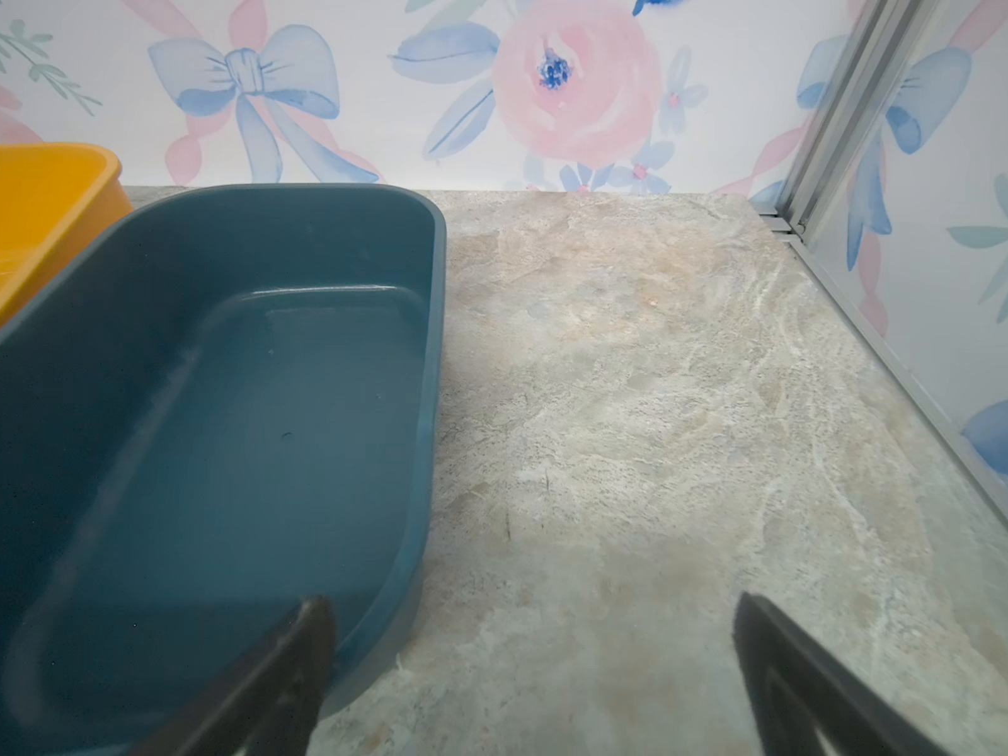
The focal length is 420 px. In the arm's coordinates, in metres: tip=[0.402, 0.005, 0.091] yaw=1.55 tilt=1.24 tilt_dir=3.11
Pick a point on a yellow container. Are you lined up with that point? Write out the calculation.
Yellow container: at (44, 195)
Where the gripper would land if lowered straight down: (520, 694)
Offset right in the image ≈ -0.310 m
Offset up in the image ≈ 0.242 m
Image right, in the arm's axes = (cos(yaw), sin(yaw)) = (cos(1.55), sin(1.55)) = (0.021, 1.000)
Image up, in the arm's axes = (-sin(yaw), cos(yaw)) = (-1.000, 0.021)
Move = offset right × image right + offset up × image up = -0.310 × (0.021, 1.000) + 0.242 × (-1.000, 0.021) = (-0.249, -0.305) m
Target = tip + move = (0.402, 0.005) + (-0.249, -0.305) = (0.153, -0.300) m
Length of the move = √((-0.249)² + (-0.305)²) = 0.394 m
Lined up (within 0.02 m)? 0.394 ≥ 0.02, so no
